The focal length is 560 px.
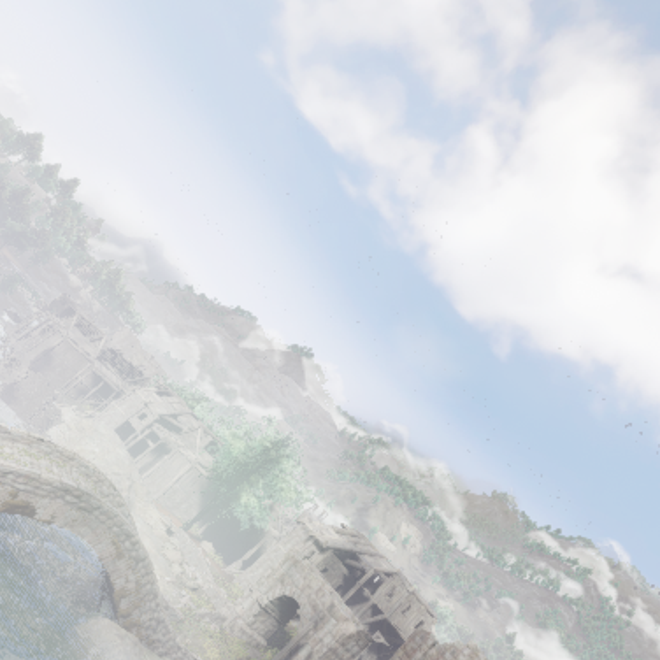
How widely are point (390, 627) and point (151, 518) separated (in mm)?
21507

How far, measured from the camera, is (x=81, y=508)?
901 inches

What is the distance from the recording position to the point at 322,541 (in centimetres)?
4448

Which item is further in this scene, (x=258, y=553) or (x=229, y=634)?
(x=258, y=553)

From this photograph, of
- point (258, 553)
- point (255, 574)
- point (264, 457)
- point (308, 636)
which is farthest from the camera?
point (258, 553)

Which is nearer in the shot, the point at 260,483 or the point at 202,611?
the point at 202,611

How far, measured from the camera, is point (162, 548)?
4007cm

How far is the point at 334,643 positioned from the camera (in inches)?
1178

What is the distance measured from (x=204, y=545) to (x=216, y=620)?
1893 centimetres

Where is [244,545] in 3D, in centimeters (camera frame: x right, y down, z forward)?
(-895, 2321, 5868)

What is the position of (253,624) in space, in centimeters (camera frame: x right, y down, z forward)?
(-474, 1859, 3402)

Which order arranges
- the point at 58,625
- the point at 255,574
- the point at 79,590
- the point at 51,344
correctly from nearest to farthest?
1. the point at 58,625
2. the point at 79,590
3. the point at 255,574
4. the point at 51,344

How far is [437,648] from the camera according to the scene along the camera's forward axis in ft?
88.5

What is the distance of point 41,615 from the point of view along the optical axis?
76.3ft

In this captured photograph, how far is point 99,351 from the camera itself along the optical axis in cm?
8253

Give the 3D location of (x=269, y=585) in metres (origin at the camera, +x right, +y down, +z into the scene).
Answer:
(-3.81, 16.46, 34.78)

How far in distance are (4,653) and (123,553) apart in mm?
5558

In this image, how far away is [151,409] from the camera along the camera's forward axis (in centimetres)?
6818

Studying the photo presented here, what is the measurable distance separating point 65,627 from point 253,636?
1372 centimetres

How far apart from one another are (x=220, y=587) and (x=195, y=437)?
2199cm

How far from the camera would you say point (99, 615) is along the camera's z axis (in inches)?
981

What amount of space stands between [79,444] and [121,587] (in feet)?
98.4

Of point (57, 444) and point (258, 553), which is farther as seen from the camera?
point (258, 553)
